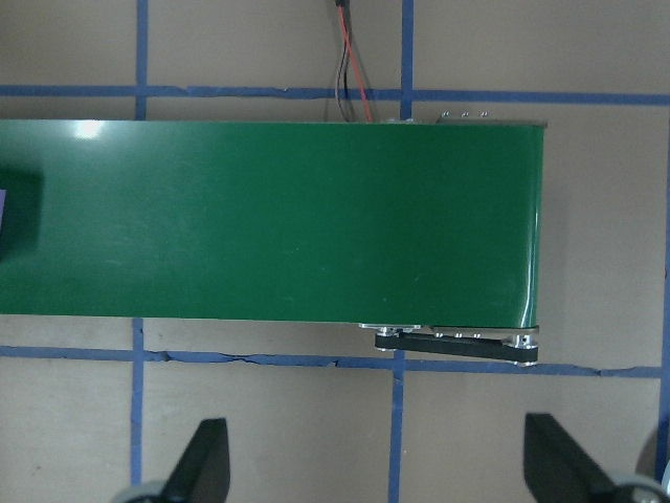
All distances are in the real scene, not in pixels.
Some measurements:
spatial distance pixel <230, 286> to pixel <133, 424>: 20 centimetres.
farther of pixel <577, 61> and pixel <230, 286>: Pixel <577, 61>.
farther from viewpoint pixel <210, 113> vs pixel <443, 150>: Pixel <210, 113>.
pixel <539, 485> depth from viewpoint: 13 centimetres.
